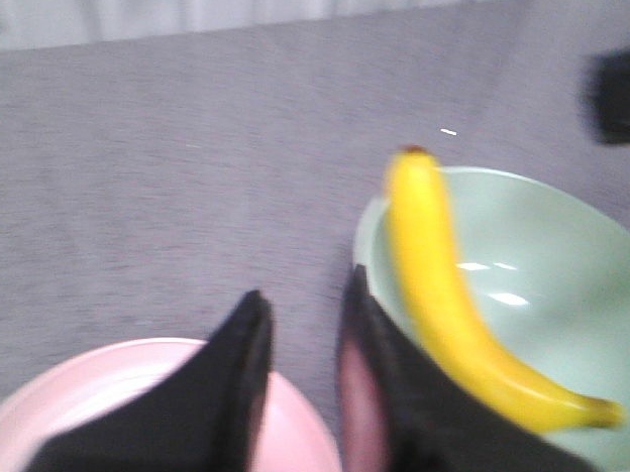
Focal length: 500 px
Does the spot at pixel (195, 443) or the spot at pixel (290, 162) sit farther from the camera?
Of the spot at pixel (195, 443) and the spot at pixel (290, 162), the more remote from the camera is the spot at pixel (290, 162).
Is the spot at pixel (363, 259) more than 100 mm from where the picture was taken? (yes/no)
Yes.
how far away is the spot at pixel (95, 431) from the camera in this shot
From the viewpoint of this photo, the spot at pixel (95, 431) is 64 mm away.
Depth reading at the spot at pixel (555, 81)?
The depth of the spot at pixel (555, 81) is 648 mm.
